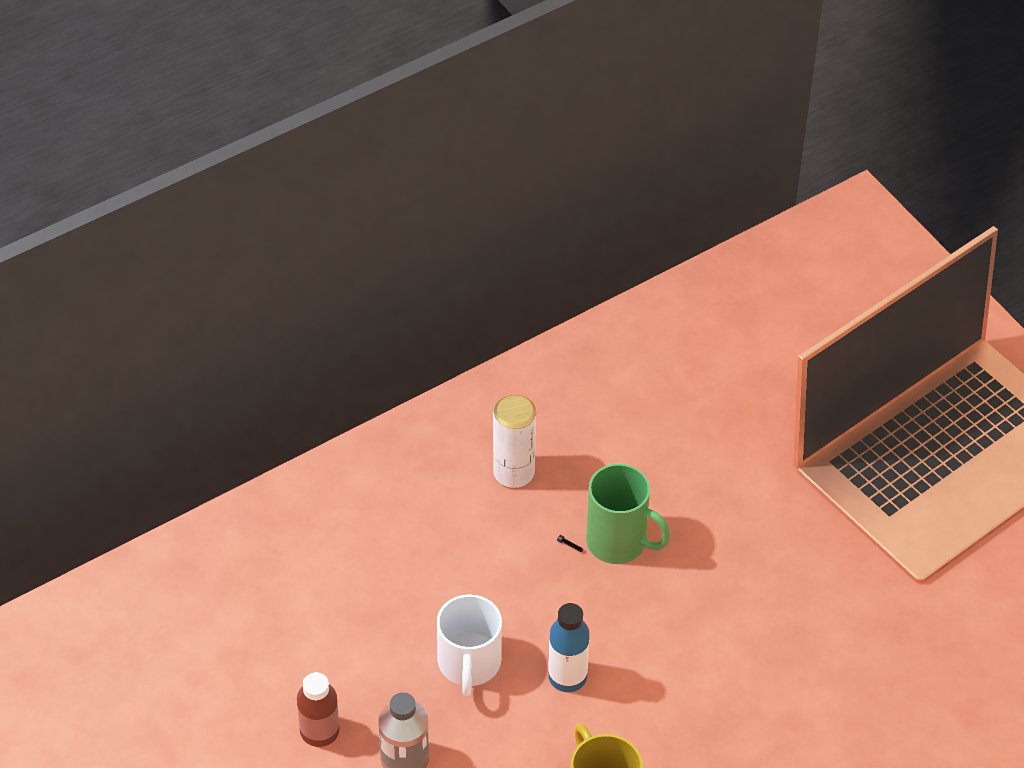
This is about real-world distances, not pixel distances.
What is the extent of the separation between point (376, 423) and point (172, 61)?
1521 millimetres

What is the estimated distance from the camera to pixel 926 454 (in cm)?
357.4

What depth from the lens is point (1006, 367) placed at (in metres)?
3.665

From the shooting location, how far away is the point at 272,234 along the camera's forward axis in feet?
11.425

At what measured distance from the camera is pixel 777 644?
3408 mm

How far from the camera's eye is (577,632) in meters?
3.278

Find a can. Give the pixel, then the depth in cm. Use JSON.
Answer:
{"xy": [514, 441], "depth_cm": 346.8}

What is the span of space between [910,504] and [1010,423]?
0.193 m

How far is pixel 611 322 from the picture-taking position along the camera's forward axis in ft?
12.212

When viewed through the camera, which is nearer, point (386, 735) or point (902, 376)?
point (386, 735)

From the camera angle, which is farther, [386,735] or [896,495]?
[896,495]

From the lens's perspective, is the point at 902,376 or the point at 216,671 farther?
the point at 902,376

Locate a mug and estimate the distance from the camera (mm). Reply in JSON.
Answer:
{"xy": [620, 515], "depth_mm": 3397}

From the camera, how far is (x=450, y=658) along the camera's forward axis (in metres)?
3.331

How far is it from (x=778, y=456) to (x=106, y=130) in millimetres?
1712

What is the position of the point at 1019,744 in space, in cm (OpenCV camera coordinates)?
(60.8, 43.2, 332.3)

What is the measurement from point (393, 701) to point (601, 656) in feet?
1.019

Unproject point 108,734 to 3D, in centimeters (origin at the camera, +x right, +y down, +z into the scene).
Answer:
(-48.3, 42.0, 332.1)

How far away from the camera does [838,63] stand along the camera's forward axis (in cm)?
494.3
